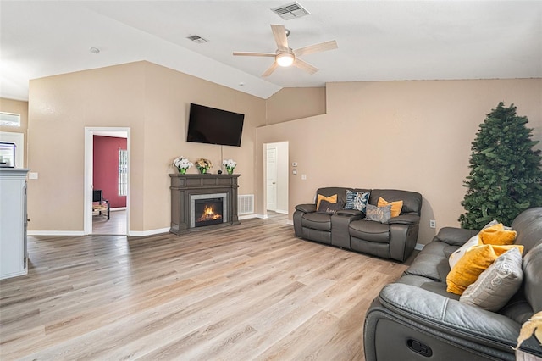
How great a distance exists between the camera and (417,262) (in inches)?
95.1

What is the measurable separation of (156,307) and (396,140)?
4.41 metres

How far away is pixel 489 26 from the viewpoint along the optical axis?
2.48 metres

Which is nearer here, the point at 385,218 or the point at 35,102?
the point at 385,218

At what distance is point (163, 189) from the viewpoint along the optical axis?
527cm

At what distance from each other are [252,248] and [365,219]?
1940 millimetres

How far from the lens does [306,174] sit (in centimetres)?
587

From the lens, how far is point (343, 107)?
519cm

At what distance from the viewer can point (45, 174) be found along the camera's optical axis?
5000 mm

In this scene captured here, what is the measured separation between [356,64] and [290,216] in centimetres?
367

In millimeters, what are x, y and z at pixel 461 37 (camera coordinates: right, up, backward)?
(2091, 1562, -2768)

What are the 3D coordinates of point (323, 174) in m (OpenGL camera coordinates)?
(1.14, 0.14, -5.55)

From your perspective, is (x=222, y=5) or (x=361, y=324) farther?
(x=222, y=5)

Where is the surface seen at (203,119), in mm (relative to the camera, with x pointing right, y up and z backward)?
(-1520, 1386, -5707)

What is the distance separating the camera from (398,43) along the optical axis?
124 inches

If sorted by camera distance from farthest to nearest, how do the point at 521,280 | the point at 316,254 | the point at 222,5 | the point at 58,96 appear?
the point at 58,96 > the point at 316,254 > the point at 222,5 > the point at 521,280

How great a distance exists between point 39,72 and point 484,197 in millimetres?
7606

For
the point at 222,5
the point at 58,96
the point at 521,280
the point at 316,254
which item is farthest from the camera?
the point at 58,96

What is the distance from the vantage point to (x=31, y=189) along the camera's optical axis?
499 centimetres

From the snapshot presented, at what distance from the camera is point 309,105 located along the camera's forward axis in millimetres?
6223

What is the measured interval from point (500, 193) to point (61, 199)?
7226mm

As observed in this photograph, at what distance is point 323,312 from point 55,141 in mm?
5789

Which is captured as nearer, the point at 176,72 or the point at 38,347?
the point at 38,347
